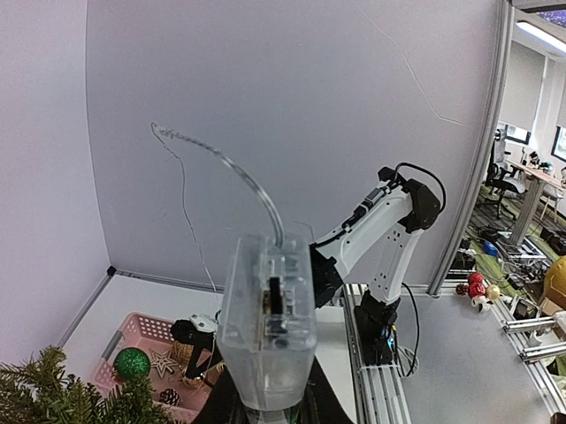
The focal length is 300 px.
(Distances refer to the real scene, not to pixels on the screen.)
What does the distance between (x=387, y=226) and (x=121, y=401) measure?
1.506ft

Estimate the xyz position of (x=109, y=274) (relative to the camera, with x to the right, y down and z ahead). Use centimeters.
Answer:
(-53.2, 21.6, 85.2)

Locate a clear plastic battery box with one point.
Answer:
[268, 322]

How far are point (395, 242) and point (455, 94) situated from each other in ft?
1.329

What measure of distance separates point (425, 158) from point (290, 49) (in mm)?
424

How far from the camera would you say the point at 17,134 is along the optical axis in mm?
434

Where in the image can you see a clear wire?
(242, 175)

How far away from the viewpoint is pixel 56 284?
596mm

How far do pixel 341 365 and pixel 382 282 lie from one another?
227 mm

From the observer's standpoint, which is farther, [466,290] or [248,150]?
[466,290]

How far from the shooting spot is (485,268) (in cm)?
241.2

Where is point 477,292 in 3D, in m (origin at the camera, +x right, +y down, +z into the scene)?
(0.667, 0.283, 0.812)

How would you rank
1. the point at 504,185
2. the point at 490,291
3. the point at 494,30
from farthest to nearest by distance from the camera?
the point at 504,185
the point at 490,291
the point at 494,30

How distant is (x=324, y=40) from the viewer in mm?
579

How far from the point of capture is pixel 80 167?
26.61 inches

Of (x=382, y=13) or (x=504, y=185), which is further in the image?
(x=504, y=185)

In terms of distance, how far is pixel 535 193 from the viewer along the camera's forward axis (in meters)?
2.643

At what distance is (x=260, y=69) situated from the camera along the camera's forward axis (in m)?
0.615

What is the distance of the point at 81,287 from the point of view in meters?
0.711
